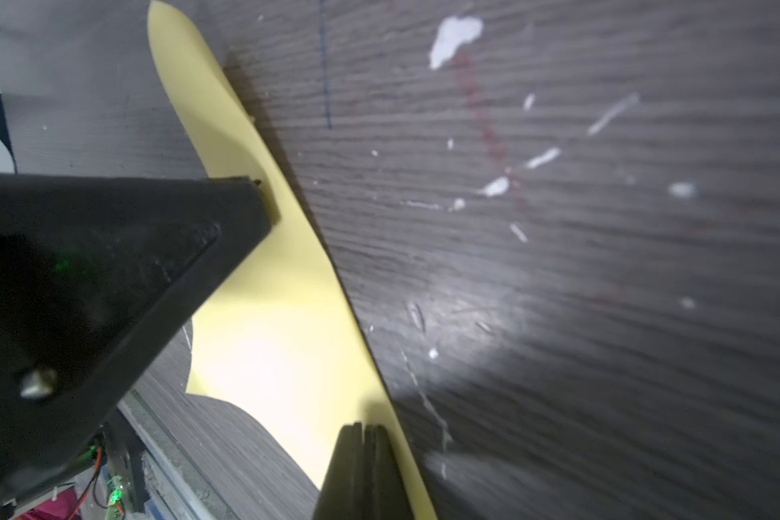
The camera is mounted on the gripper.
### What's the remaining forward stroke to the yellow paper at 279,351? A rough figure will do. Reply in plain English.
Estimated 3 cm.

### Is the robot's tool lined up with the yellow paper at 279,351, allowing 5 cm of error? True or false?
true

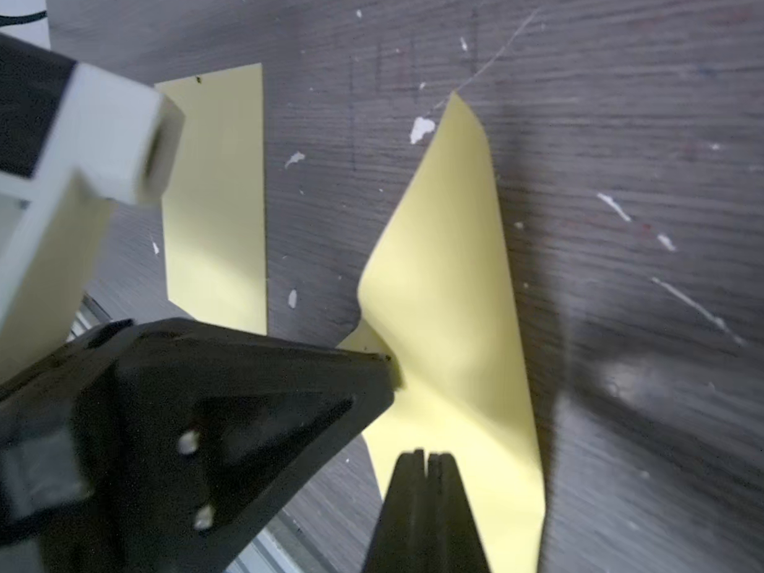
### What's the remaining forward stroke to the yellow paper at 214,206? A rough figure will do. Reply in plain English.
Estimated 17 cm.

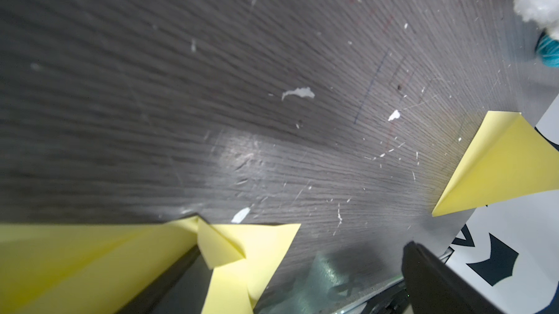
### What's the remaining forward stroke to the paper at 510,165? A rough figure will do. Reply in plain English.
Estimated 16 cm.

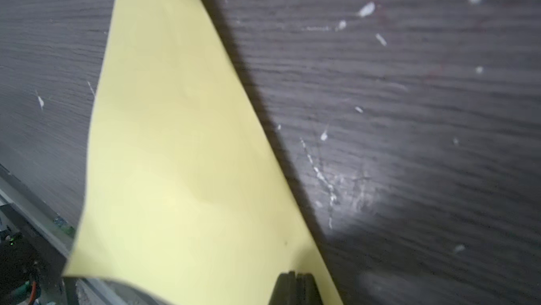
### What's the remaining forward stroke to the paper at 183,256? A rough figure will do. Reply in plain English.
Estimated 3 cm.

